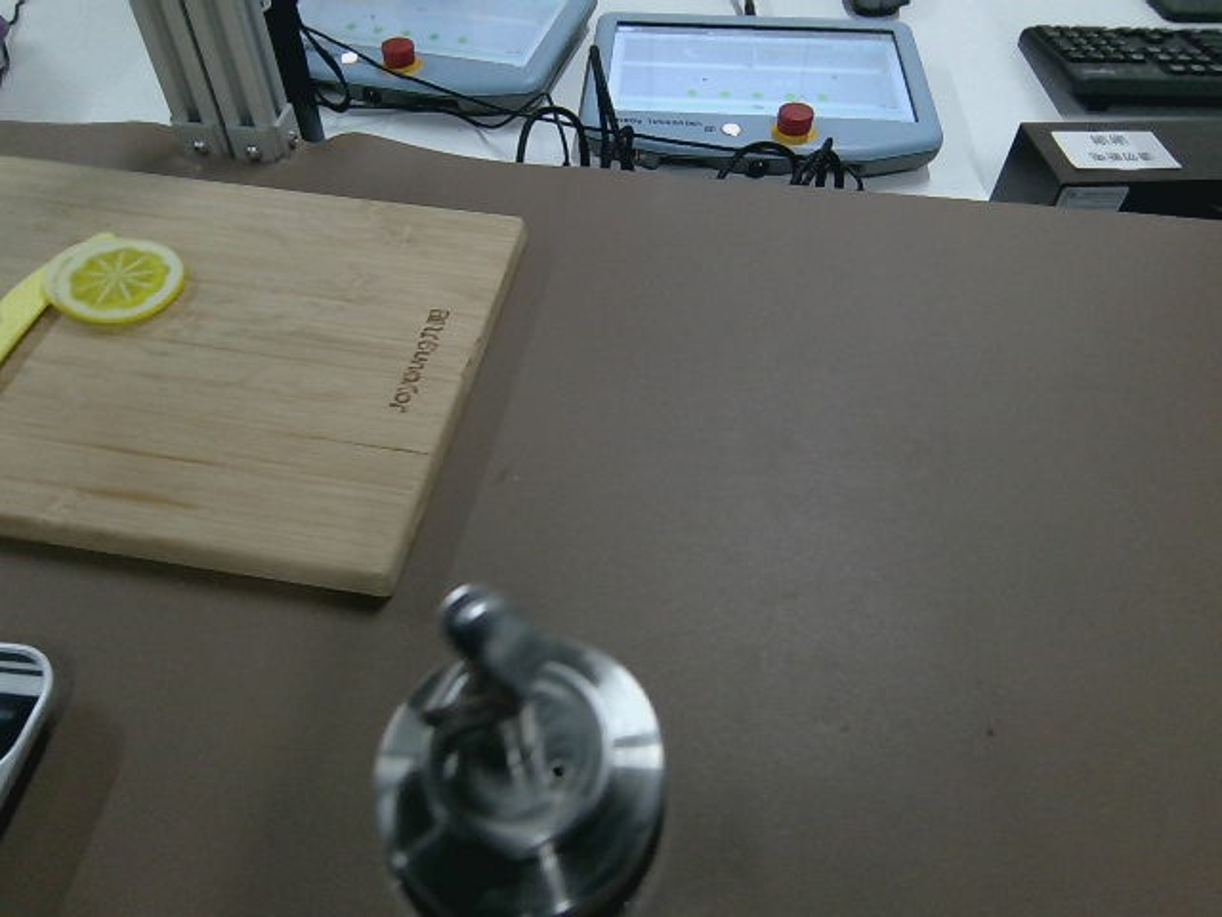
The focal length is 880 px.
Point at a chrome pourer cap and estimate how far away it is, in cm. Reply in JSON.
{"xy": [520, 768], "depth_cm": 15.8}
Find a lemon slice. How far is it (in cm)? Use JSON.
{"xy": [107, 281], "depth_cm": 44.3}
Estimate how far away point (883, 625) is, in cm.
35.8
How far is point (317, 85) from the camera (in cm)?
76.2
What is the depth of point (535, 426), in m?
0.421
